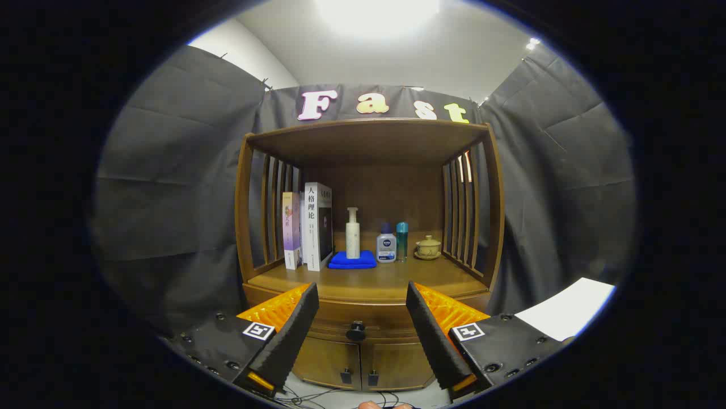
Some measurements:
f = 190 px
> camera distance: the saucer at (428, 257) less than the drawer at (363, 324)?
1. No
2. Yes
1. No
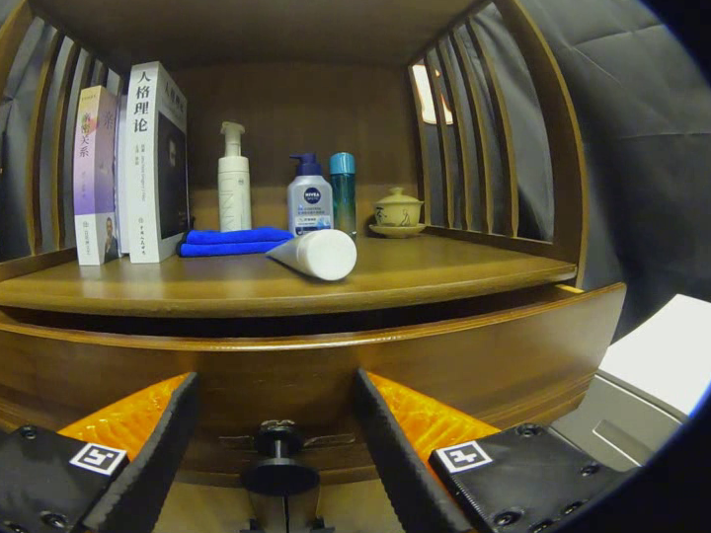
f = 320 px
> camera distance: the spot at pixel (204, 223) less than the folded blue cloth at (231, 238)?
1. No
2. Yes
1. No
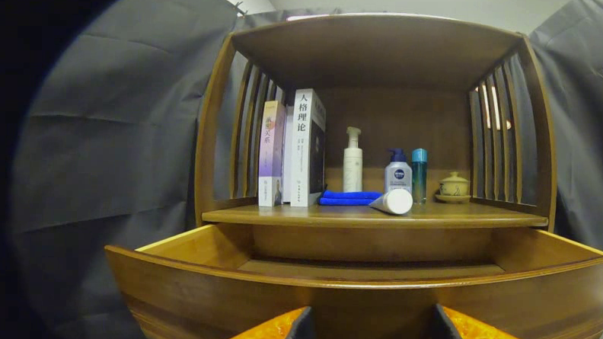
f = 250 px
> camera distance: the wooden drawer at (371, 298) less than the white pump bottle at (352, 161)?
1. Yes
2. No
1. Yes
